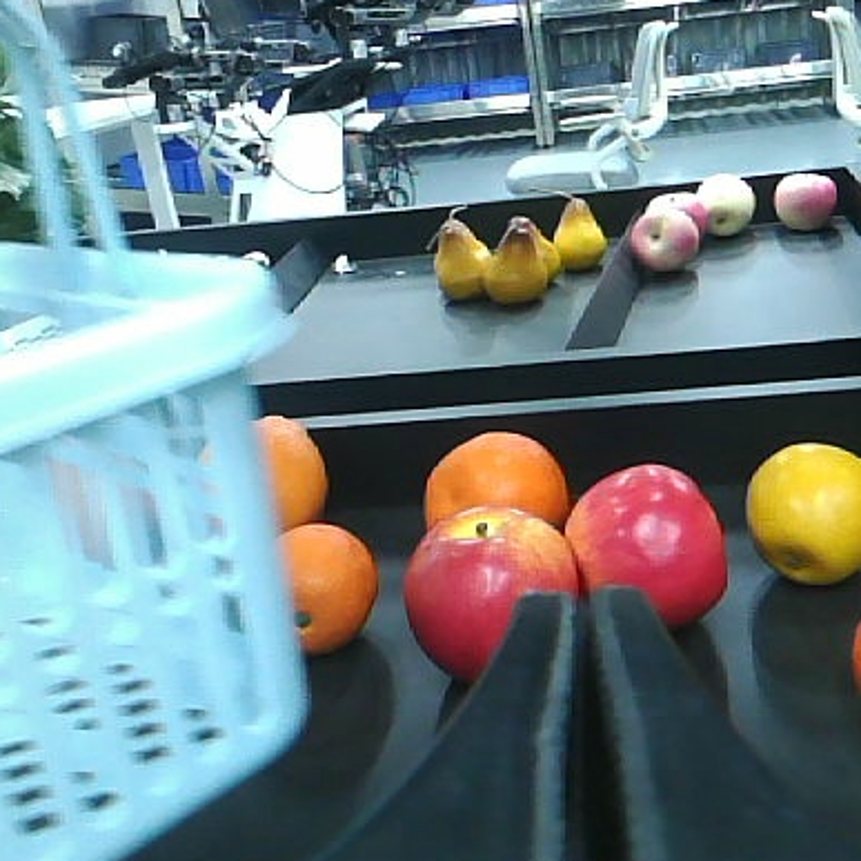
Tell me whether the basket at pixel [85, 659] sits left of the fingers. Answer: yes
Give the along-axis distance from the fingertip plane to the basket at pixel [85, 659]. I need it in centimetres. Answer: 17.4 cm
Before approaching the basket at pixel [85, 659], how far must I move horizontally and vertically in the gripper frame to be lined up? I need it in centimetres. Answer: left 14.4 cm and down 11.6 cm
